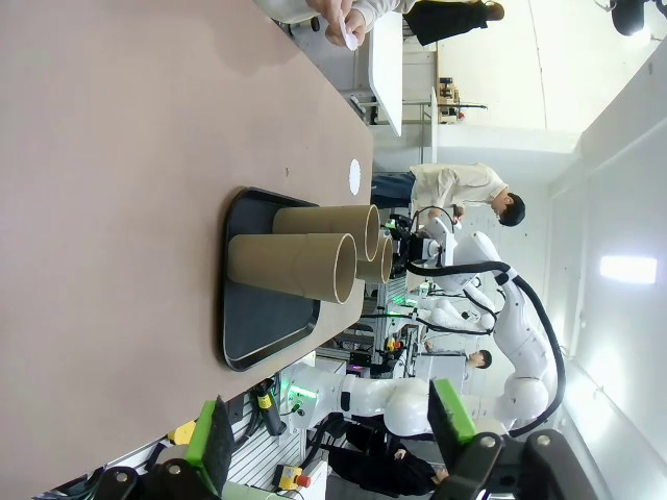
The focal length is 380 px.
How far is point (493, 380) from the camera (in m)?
4.004
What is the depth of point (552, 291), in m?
4.028
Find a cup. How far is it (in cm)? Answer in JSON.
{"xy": [314, 266], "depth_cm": 42.6}
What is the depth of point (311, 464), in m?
1.175
